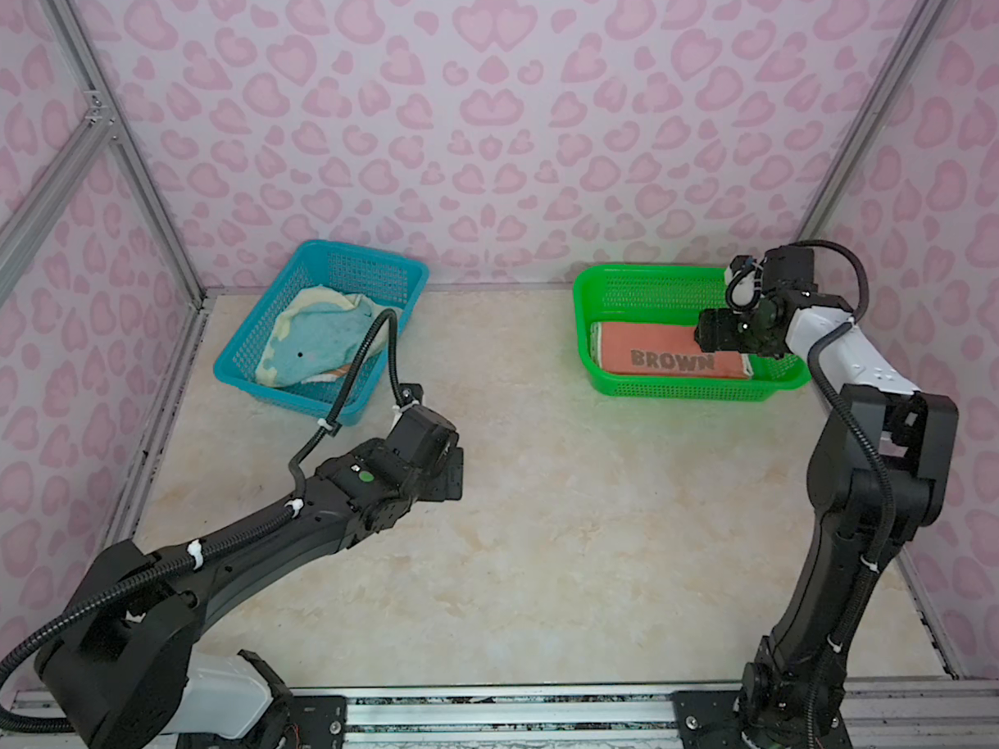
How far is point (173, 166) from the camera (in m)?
1.056
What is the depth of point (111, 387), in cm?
100.0
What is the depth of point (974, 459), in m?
0.824
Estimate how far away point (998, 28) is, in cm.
76.7
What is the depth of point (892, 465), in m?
0.565
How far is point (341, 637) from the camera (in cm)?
82.9
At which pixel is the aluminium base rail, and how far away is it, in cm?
(974, 738), 73.9 cm
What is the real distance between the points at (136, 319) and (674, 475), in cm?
94.7
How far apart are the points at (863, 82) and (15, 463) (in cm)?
132.5
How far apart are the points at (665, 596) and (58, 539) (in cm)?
85.7
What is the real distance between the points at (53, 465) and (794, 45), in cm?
123.2
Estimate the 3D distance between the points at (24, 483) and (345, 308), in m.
0.546
